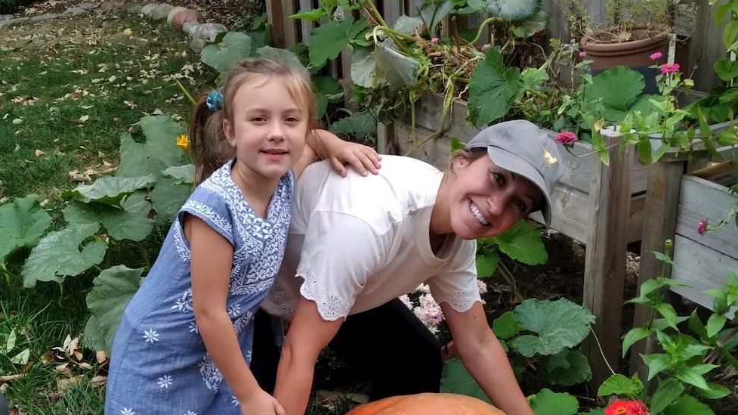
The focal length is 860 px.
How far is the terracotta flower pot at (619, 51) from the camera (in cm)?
305.5
